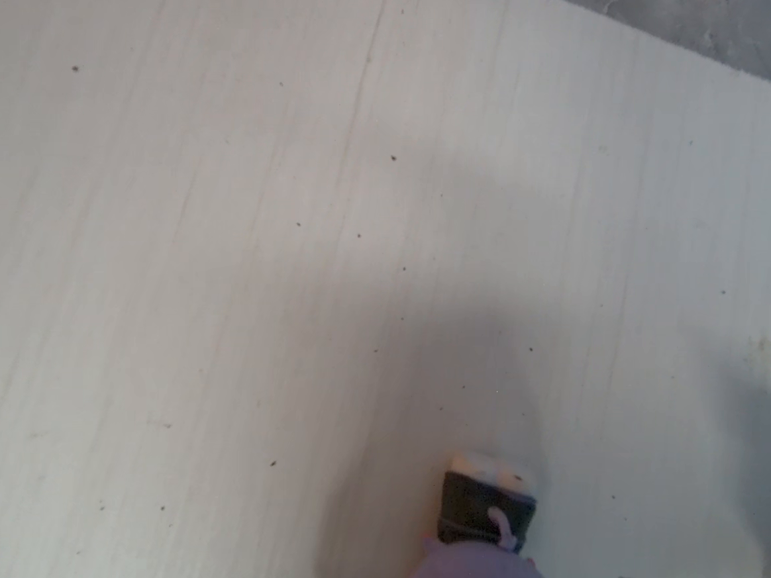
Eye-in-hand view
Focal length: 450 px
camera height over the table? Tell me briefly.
The camera is at 120 millimetres.

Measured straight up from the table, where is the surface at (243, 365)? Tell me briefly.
It's 0 millimetres up.

